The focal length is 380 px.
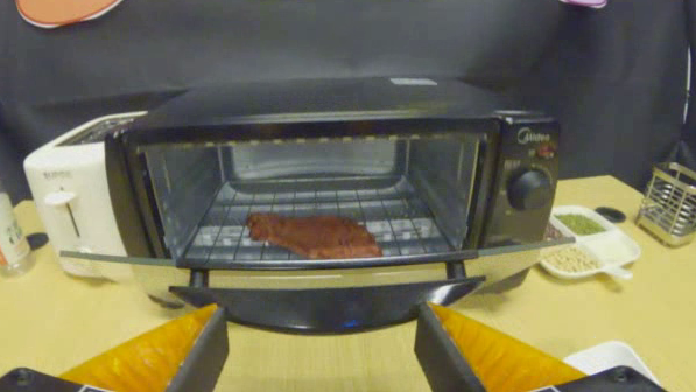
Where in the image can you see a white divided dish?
[593, 240]

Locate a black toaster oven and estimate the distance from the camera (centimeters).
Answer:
(339, 184), 46.8 centimeters

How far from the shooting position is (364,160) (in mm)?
481

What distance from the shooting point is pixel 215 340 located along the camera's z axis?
12.6cm

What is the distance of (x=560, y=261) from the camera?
364 millimetres

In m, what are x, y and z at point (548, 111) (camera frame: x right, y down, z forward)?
(0.399, -0.182, 0.648)

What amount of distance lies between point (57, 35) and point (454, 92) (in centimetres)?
63.9

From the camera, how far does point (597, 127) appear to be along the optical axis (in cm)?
67.7

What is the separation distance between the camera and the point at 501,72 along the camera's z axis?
60.5 cm

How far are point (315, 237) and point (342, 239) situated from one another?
0.024 metres

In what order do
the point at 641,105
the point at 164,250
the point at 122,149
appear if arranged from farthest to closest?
the point at 641,105 → the point at 164,250 → the point at 122,149

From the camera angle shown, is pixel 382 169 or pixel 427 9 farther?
pixel 427 9

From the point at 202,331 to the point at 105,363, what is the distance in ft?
0.136

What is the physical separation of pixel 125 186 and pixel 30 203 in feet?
1.558

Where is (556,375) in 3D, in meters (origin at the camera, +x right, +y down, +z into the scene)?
(0.063, 0.063, 0.086)

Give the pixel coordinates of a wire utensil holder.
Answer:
[673,201]

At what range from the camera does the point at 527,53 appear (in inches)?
23.37

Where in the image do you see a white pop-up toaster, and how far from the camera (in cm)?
(74, 208), 29.2 cm

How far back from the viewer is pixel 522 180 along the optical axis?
0.257 metres

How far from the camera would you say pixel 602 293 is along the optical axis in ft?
1.055

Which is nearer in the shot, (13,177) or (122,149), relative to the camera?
(122,149)

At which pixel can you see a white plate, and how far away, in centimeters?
(610, 358), 19.7 centimeters
